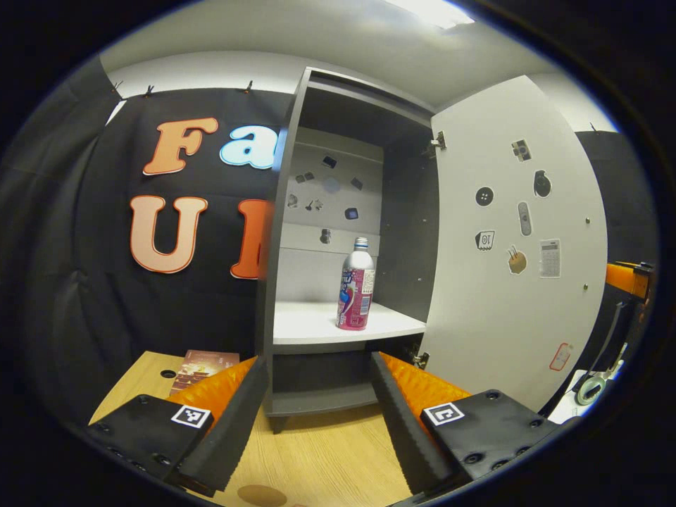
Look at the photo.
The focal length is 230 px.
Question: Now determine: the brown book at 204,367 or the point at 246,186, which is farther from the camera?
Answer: The point at 246,186.

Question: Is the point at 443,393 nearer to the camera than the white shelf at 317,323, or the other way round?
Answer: The point at 443,393.

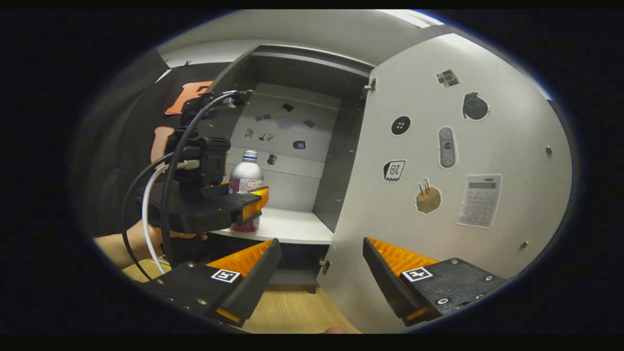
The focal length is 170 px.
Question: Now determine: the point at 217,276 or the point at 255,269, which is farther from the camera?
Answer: The point at 255,269.

